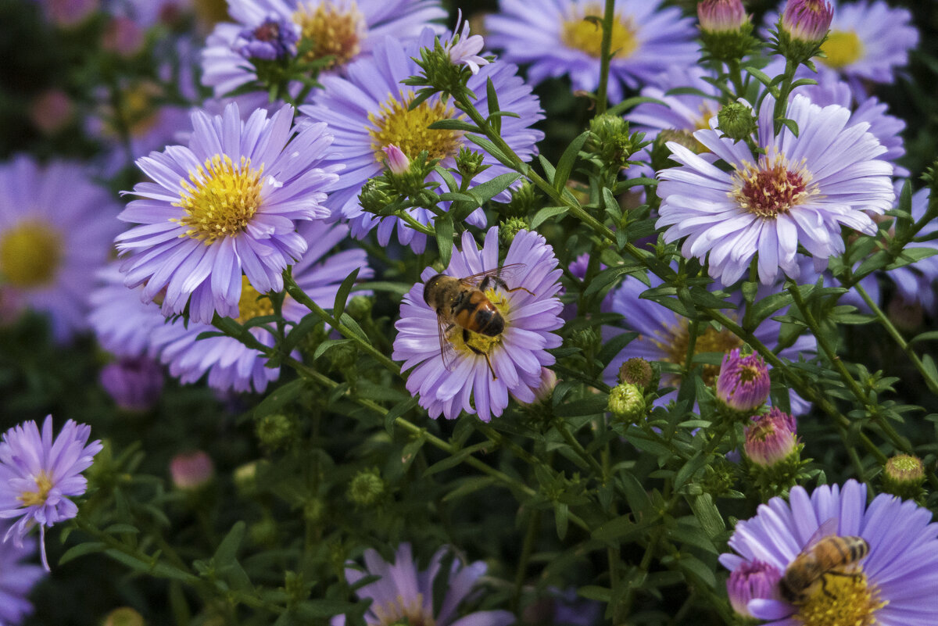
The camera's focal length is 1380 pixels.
Question: Could you figure out which of the small purple flower at bottom @ <477, 351> and the yellow flower center @ <413, 128> is farther away? Answer in JSON.
Answer: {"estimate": "yellow flower center"}

Question: Work out how far the purple aster flower @ <405, 128> is from the camera's viewpoint. (Unit: cm) Answer in JSON.
Answer: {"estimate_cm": 23.6}

Question: What's the distance from my viewpoint to the unopened flower bud @ <742, 381>, in cm? Answer in JSON.
Answer: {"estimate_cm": 19.2}

Question: What's the actual width across the small purple flower at bottom @ <477, 351>, in cm? Answer in JSON.
Answer: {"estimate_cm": 3.0}

Question: Depth to the bee @ <468, 309>, please. (Unit: cm) Answer in JSON.
Answer: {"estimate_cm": 20.2}

